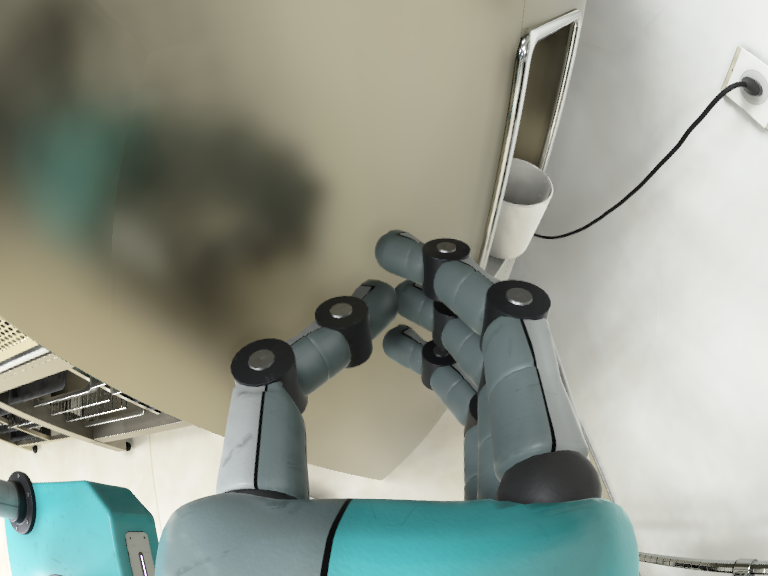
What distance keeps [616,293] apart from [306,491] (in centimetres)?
85.0

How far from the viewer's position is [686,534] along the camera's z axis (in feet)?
1.552

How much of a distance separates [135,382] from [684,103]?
71.2 centimetres

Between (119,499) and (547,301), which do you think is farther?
(119,499)

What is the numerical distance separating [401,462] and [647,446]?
720mm

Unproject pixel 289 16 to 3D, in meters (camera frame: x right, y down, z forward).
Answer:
(-0.021, -0.060, 0.059)

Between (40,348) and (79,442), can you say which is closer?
(40,348)

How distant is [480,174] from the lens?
18.6 cm

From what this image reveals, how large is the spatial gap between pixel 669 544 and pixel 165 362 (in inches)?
45.98

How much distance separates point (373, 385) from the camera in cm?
26.1

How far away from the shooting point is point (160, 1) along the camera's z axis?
38 mm

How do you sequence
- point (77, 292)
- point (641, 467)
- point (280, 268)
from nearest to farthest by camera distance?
point (77, 292) < point (280, 268) < point (641, 467)

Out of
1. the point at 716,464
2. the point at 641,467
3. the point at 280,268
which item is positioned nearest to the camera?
the point at 280,268

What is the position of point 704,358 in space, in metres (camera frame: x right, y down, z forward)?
(0.613, 0.135, 0.456)

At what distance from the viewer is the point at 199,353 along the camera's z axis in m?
0.105

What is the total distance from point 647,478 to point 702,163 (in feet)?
2.586

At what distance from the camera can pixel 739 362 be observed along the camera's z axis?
0.369 m

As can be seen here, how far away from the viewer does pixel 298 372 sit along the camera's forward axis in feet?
0.286

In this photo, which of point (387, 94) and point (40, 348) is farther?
point (40, 348)

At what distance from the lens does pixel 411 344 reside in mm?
120

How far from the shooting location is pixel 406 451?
2.780 feet

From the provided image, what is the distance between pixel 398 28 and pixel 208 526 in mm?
119

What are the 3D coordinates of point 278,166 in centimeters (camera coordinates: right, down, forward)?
(-2.8, -3.2, 8.5)
